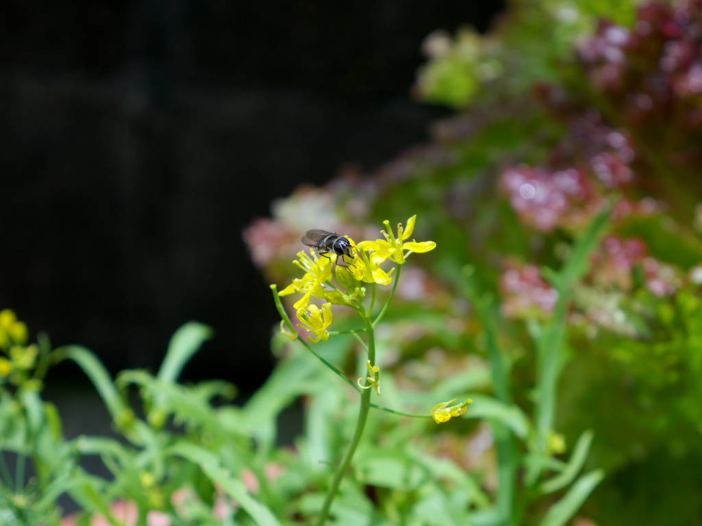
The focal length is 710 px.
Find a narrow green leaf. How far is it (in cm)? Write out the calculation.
Position in the image: (582, 252)
Edge pixels: (559, 292), (608, 207)
Span in the image = √((608 - 559)² + (292 - 207)²) = 98 px
Actual span ≈ 2.0 cm
Depth = focal length · actual span / span in the image = 710 · 2.0 / 98 = 14.5 cm
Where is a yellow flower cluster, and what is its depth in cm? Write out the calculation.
Position in the image: (347, 275)
Edge pixels: (284, 329), (415, 218)
Span in the image = √((415 - 284)² + (329 - 218)²) = 172 px
Actual span ≈ 2.1 cm
Depth = focal length · actual span / span in the image = 710 · 2.1 / 172 = 8.7 cm
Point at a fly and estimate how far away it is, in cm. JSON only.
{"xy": [328, 243], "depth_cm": 10.1}
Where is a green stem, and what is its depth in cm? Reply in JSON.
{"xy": [389, 298], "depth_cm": 8.1}
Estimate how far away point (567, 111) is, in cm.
20.7
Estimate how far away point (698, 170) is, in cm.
19.1
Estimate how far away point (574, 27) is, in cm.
21.3
